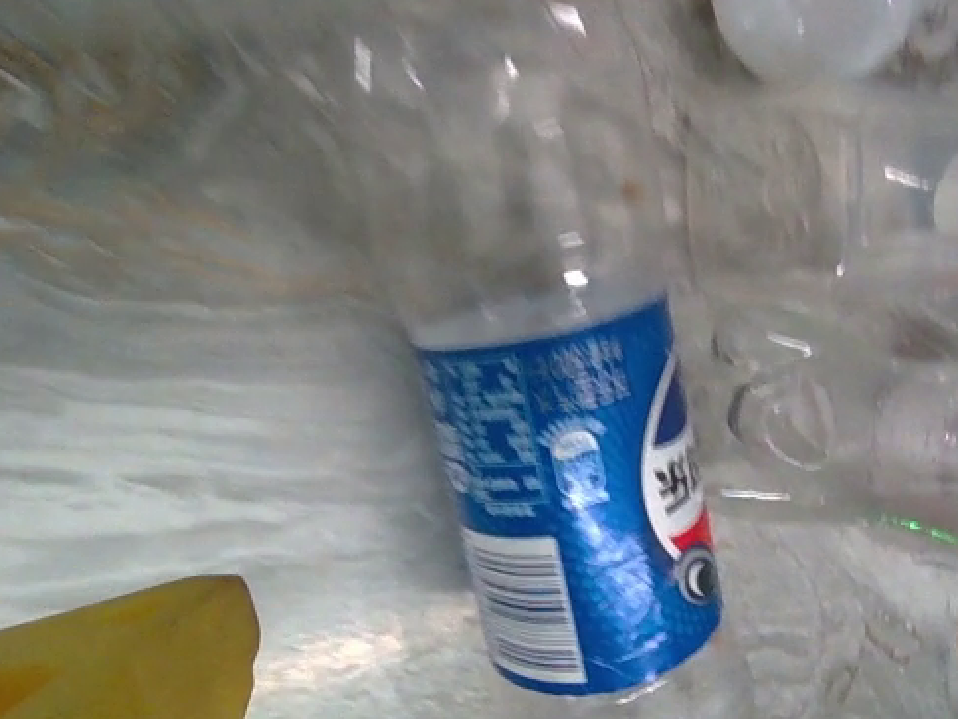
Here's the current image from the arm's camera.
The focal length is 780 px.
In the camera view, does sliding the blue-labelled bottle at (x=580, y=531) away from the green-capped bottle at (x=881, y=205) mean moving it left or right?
left
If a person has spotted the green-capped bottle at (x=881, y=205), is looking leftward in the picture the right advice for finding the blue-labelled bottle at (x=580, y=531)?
yes
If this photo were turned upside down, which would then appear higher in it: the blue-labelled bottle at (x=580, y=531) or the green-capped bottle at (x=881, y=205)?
the blue-labelled bottle
